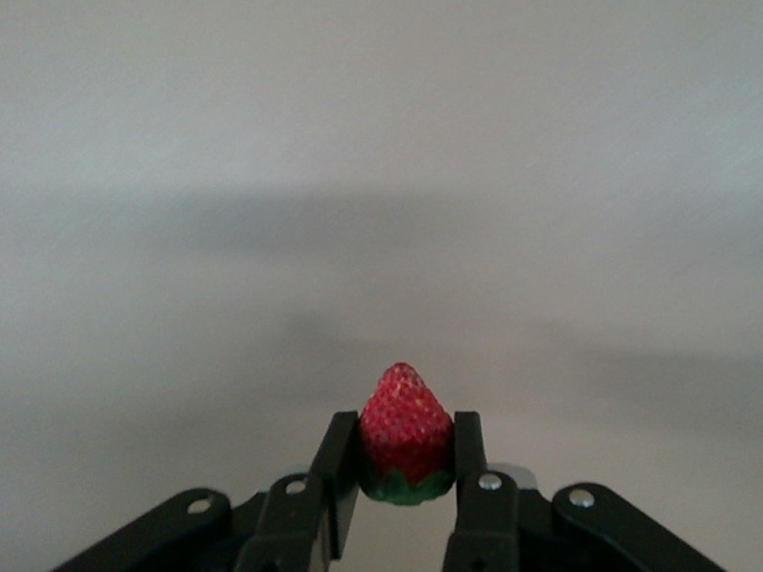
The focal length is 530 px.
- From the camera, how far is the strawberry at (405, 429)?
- 5.7 in
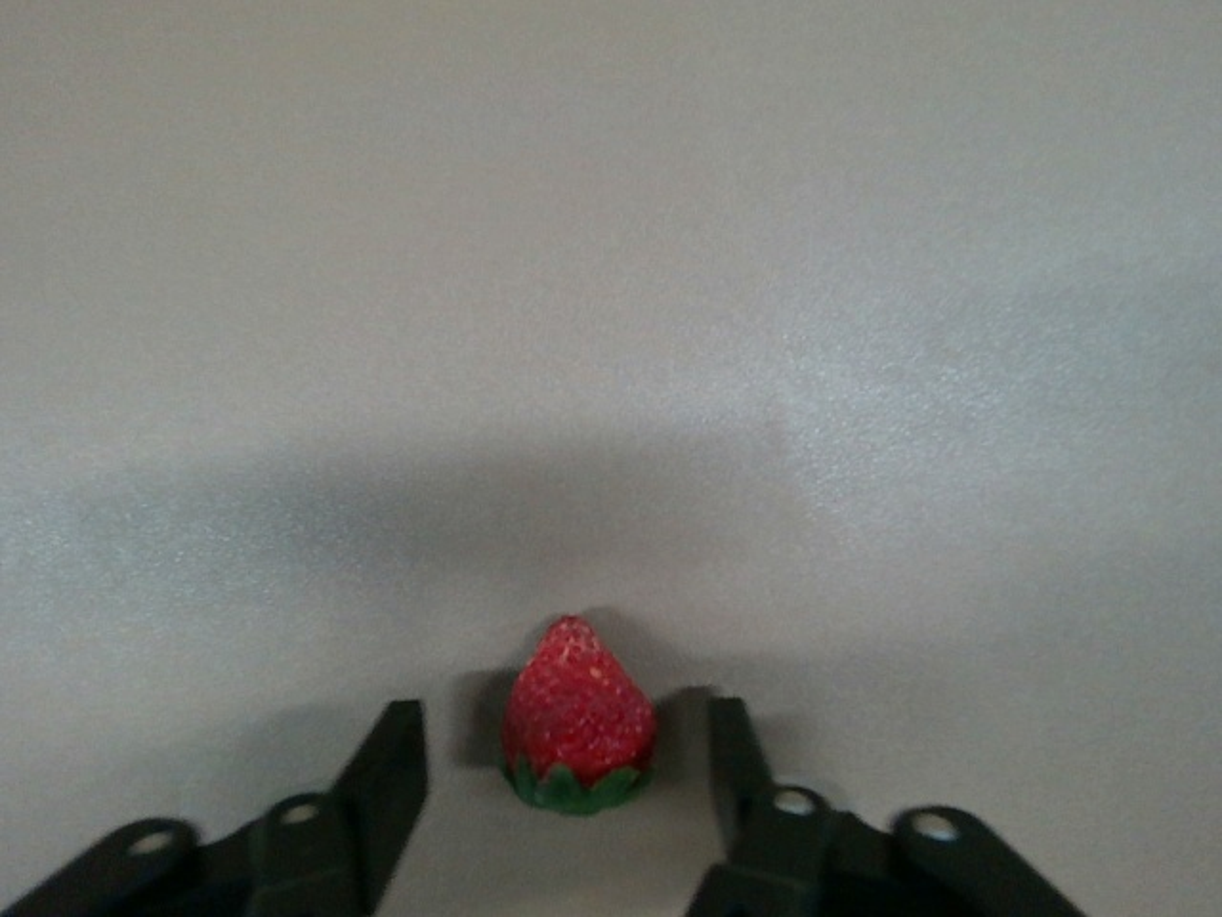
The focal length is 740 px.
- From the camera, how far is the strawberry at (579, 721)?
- 5.7 in
